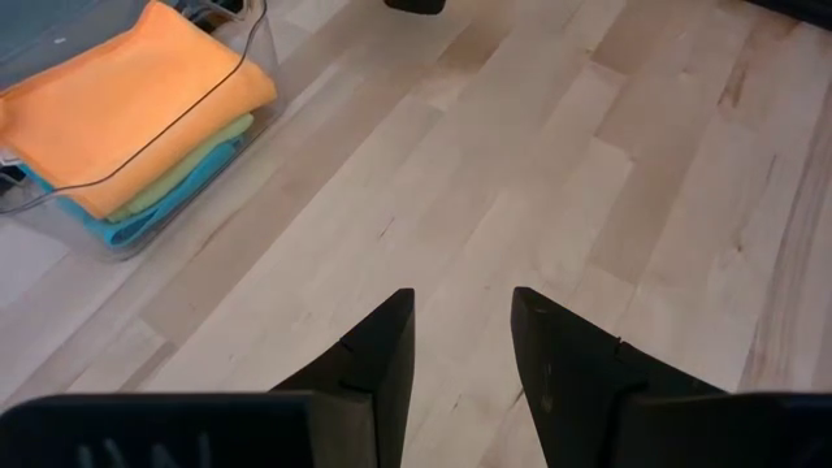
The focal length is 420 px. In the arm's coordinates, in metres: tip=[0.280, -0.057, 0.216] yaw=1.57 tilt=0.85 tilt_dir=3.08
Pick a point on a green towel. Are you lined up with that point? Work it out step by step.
Green towel: pixel (154, 193)
Spot straight below the gripper: (412, 411)
Error right in the image ~ -0.217 m
Error up in the image ~ 0.162 m
Image right, in the arm's axes = (cos(yaw), sin(yaw)) = (cos(1.57), sin(1.57)) = (0.001, 1.000)
Image up, in the arm's axes = (-sin(yaw), cos(yaw)) = (-1.000, 0.001)
Move = error right * image right + error up * image up = -0.217 * (0.001, 1.000) + 0.162 * (-1.000, 0.001) = (-0.162, -0.217) m
Target = tip + move = (0.280, -0.057) + (-0.162, -0.217) = (0.118, -0.274) m
Length of the move = sqrt((-0.162)**2 + (-0.217)**2) = 0.271 m
Lined up (within 0.02 m)? 0.271 >= 0.02, so no
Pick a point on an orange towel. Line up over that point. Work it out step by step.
Orange towel: pixel (87, 111)
Spot straight below the gripper: (412, 411)
Error right in the image ~ -0.288 m
Error up in the image ~ 0.235 m
Image right, in the arm's axes = (cos(yaw), sin(yaw)) = (cos(1.57), sin(1.57)) = (0.001, 1.000)
Image up, in the arm's axes = (-sin(yaw), cos(yaw)) = (-1.000, 0.001)
Move = error right * image right + error up * image up = -0.288 * (0.001, 1.000) + 0.235 * (-1.000, 0.001) = (-0.235, -0.288) m
Target = tip + move = (0.280, -0.057) + (-0.235, -0.288) = (0.045, -0.345) m
Length of the move = sqrt((-0.235)**2 + (-0.288)**2) = 0.372 m
Lined up before the move (within 0.02 m)? 0.372 >= 0.02, so no
